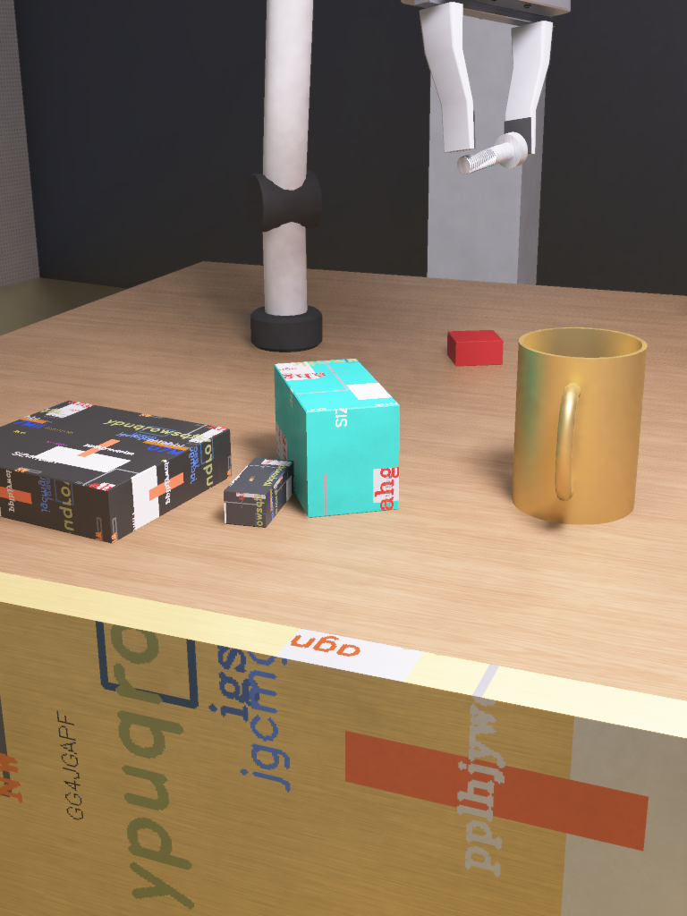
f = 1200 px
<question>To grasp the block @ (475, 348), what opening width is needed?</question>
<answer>2.1 inches, roughly.</answer>
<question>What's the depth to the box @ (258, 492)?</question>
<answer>Maybe 30.7 inches.</answer>
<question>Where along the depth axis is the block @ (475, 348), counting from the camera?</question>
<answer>It's about 45.3 inches away.</answer>
